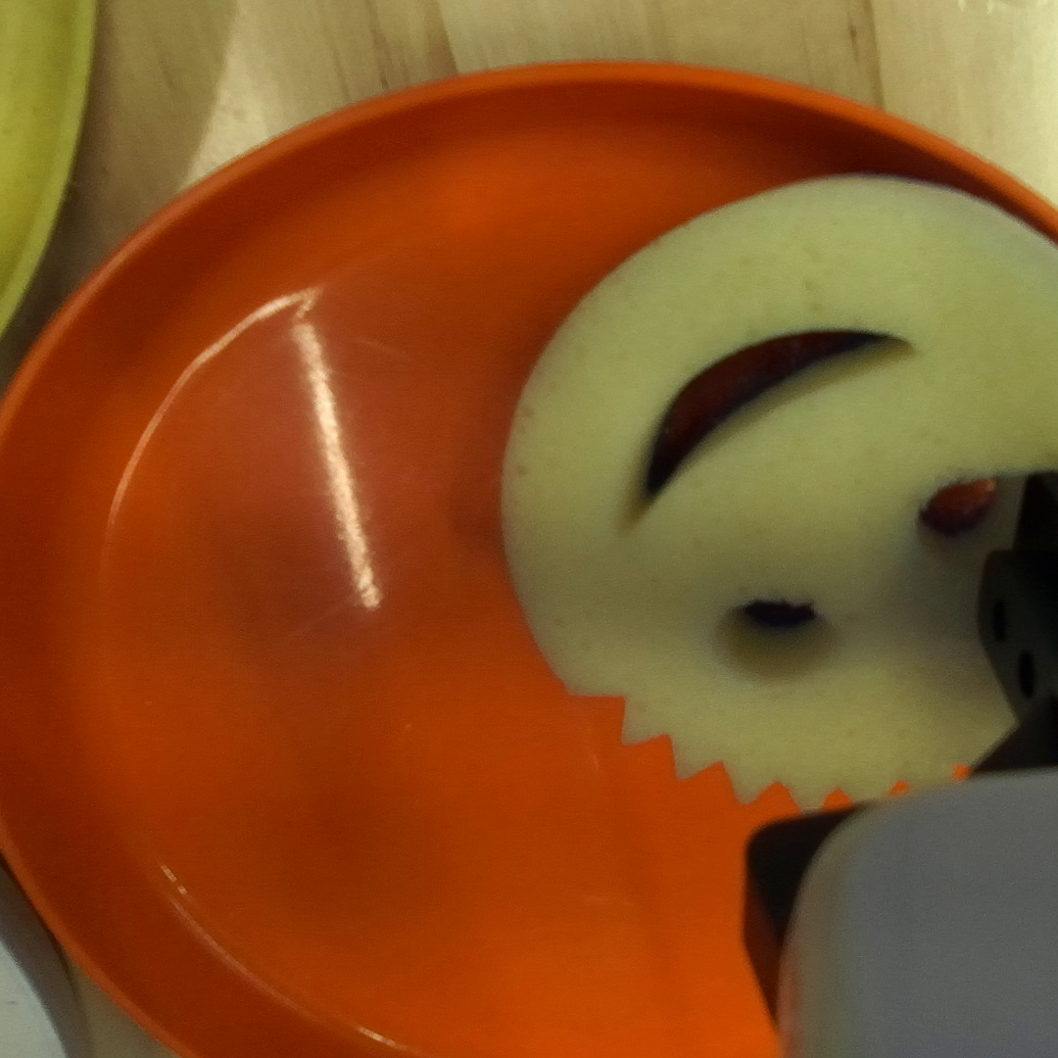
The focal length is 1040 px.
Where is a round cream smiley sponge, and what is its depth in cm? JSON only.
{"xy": [830, 530], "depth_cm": 15.5}
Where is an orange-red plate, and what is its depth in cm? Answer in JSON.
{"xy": [321, 784], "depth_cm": 22.9}
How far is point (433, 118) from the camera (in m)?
0.16
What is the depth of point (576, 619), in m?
0.17
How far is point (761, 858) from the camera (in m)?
0.10
